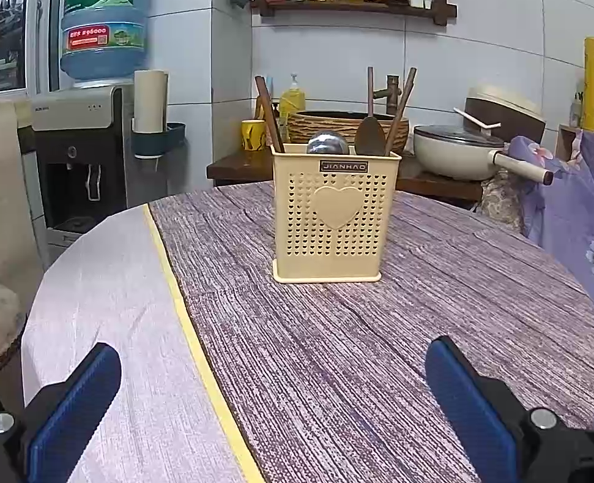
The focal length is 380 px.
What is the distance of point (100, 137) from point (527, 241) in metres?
0.989

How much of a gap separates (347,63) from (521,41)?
728mm

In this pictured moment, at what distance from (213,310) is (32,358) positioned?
0.195m

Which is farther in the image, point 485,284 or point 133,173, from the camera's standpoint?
point 133,173

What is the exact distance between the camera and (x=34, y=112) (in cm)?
82.4

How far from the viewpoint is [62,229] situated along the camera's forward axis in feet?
3.182

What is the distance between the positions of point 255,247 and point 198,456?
340mm

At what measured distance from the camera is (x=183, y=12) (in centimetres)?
94.0

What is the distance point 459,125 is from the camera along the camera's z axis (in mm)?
1308

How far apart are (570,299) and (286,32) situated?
4.283 ft

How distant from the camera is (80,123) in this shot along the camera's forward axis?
0.821 m

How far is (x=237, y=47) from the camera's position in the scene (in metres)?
1.176

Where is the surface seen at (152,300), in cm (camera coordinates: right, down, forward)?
(-15.8, 6.5, 38.7)

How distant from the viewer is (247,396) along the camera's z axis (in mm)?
274

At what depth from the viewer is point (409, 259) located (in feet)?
1.685

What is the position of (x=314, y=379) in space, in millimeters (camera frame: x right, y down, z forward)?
(16, 114, 296)

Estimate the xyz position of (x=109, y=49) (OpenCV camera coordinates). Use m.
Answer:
(-0.494, -0.513, 0.813)

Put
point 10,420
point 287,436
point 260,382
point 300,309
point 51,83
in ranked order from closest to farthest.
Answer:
point 10,420 → point 287,436 → point 260,382 → point 300,309 → point 51,83

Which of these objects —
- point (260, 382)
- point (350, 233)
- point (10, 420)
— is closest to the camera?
point (10, 420)

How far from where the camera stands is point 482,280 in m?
0.461

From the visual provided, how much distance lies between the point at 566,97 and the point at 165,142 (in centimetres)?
152.1

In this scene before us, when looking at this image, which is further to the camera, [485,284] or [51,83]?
[51,83]

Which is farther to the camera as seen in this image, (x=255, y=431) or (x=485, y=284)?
(x=485, y=284)
